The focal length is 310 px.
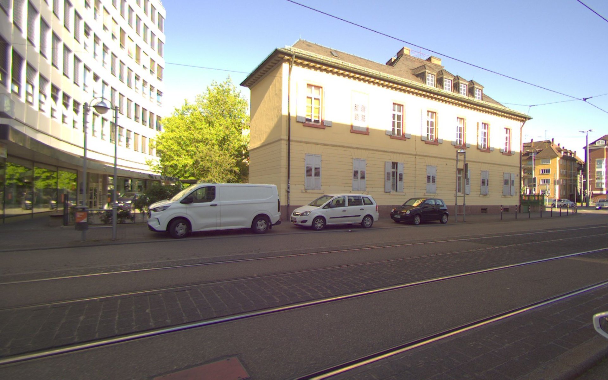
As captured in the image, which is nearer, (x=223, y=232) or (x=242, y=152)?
(x=223, y=232)

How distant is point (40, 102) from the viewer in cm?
1920

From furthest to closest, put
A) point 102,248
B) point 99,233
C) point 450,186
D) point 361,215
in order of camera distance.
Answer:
point 450,186 > point 361,215 > point 99,233 > point 102,248

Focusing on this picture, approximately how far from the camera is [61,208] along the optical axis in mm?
15362

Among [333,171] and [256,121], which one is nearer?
[333,171]

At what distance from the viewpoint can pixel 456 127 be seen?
2624cm

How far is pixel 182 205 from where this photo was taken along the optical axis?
11027 mm

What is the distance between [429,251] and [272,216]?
6.81 m

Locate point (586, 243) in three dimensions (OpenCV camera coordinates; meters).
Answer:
(8.37, 1.47, 9.31)

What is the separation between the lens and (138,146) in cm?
3637

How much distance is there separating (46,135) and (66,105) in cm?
459

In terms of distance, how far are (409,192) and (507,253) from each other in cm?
1556

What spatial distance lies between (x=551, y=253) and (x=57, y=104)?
27.3 m

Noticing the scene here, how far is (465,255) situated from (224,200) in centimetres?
824

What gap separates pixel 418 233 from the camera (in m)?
12.4

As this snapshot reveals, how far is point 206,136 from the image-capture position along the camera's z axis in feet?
87.1

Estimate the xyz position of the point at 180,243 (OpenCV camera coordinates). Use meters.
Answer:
(-3.72, 1.45, 9.22)

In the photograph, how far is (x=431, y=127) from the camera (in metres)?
24.3

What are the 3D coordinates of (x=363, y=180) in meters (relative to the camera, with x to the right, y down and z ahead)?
(3.73, -0.71, 20.53)

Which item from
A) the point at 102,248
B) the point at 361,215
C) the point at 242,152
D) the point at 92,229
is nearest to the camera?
the point at 102,248

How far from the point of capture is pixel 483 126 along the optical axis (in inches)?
1095

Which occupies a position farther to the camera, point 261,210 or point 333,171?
point 333,171

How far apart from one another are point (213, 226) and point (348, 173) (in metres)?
10.6
